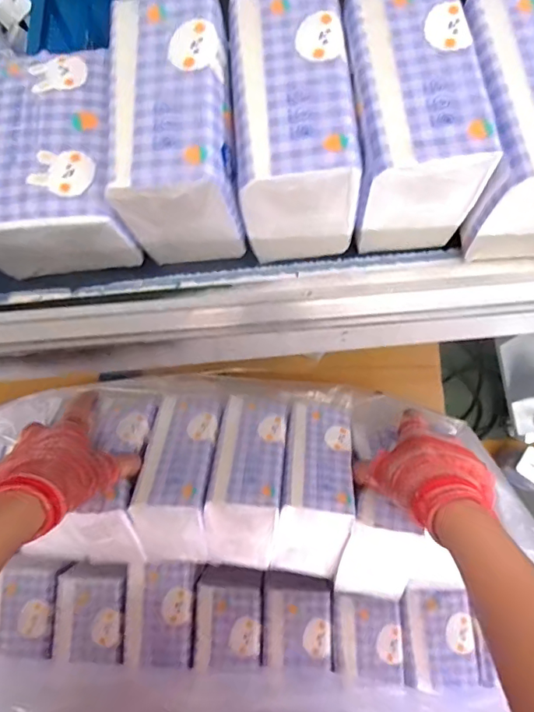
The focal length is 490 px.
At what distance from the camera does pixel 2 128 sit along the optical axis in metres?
0.266

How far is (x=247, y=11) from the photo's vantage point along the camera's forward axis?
0.257 metres

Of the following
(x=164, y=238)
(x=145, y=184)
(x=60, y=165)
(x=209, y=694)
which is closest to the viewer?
(x=145, y=184)

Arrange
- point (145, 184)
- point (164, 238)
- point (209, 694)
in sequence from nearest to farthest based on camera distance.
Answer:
point (145, 184) → point (164, 238) → point (209, 694)

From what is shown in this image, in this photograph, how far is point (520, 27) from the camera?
24.7 centimetres

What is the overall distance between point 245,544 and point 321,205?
0.936ft

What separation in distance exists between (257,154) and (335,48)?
7.1 centimetres

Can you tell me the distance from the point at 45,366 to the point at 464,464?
1.022 feet

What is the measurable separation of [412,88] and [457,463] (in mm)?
257

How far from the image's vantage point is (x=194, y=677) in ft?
1.361

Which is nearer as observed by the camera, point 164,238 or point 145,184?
point 145,184

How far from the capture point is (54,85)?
0.275 meters

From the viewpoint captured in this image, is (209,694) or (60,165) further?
(209,694)

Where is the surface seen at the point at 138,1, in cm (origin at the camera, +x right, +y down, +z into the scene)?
(-6.9, -19.0, 25.7)

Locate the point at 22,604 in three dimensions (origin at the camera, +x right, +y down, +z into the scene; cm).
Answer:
(-21.6, 22.0, 43.6)

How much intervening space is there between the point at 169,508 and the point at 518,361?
3.053 ft

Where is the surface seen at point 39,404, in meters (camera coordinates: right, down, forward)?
(-0.220, 0.047, 0.472)

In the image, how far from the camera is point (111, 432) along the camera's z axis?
42.6cm

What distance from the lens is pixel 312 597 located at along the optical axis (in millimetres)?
438

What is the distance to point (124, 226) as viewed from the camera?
27.4cm

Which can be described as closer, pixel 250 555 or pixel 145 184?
pixel 145 184

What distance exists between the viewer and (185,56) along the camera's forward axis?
9.67 inches

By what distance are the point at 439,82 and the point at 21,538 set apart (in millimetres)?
365
